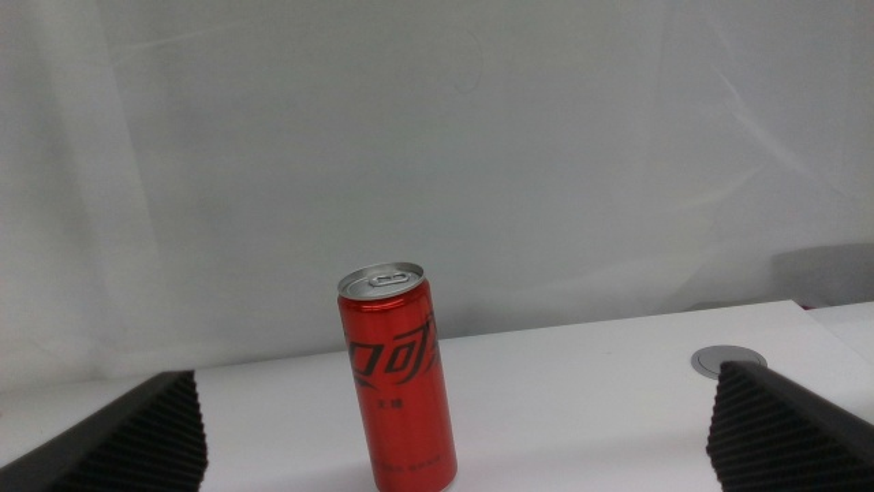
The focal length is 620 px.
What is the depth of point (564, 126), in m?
0.571
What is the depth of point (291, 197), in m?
0.580
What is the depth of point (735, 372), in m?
0.110
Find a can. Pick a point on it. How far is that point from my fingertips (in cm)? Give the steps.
Where the fingertips would meet: pixel (465, 416), depth ≈ 11.9 cm
Can: pixel (399, 376), depth ≈ 35.9 cm
Forward = object depth − fingertip depth = 35.9 − 11.9 = 24.0 cm
Right of the fingertips ≈ -2.4 cm
Down from the fingertips ≈ 4.2 cm
Straight-line distance = √(forward² + right² + down²) = √(24.0² + (-2.4)² + 4.2²) = 24.5 cm
